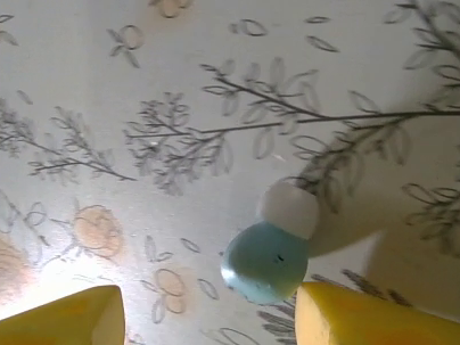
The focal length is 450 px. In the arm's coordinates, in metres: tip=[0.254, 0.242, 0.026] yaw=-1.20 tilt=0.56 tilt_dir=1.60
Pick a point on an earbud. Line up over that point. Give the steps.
Earbud: pixel (265, 259)
Going straight down, the gripper lands at: (220, 294)
Error right in the image ~ 0.009 m
Error up in the image ~ 0.010 m
Image right, in the arm's axes = (cos(yaw), sin(yaw)) = (cos(-1.20), sin(-1.20)) = (0.362, -0.932)
Image up, in the arm's axes = (-sin(yaw), cos(yaw)) = (0.932, 0.362)
Move = error right * image right + error up * image up = 0.009 * (0.362, -0.932) + 0.010 * (0.932, 0.362) = (0.013, -0.005) m
Target = tip + move = (0.254, 0.242) + (0.013, -0.005) = (0.267, 0.237) m
Distance to move = sqrt(0.013**2 + (-0.005)**2) = 0.014 m
Lined up before the move (within 0.02 m)? 0.014 < 0.02, so yes
